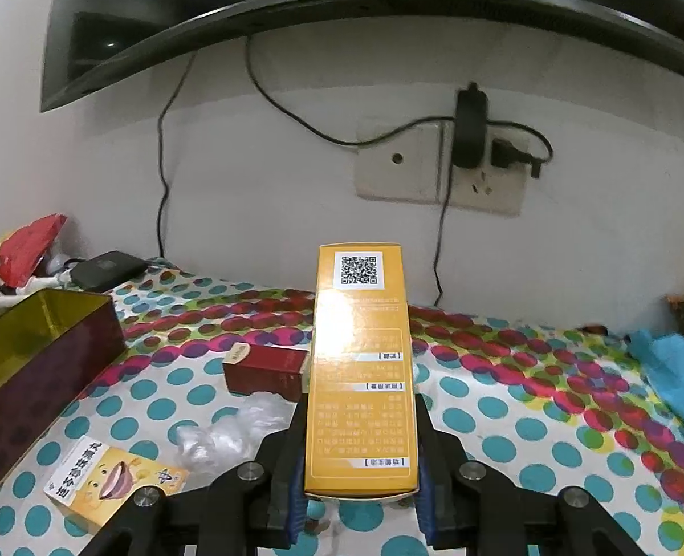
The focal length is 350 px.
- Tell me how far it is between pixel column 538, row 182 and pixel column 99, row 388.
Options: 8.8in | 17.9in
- 17.9in
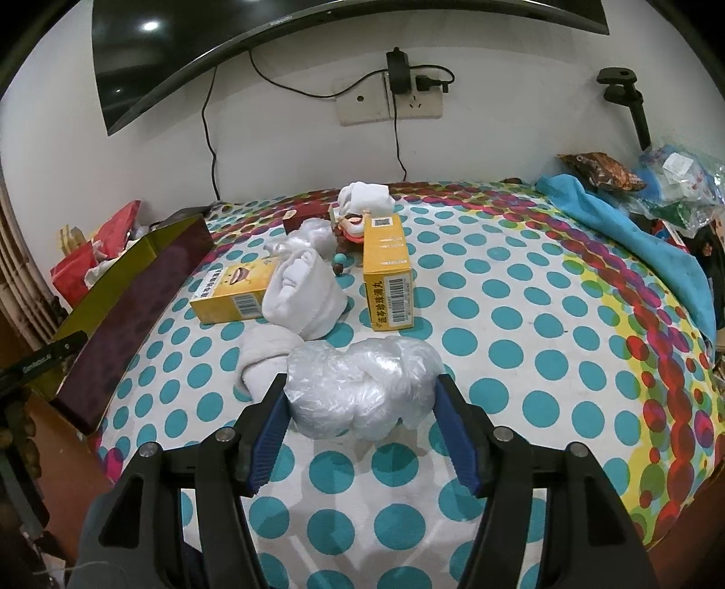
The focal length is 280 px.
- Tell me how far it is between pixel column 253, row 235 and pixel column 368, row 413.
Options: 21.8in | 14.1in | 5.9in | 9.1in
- 14.1in
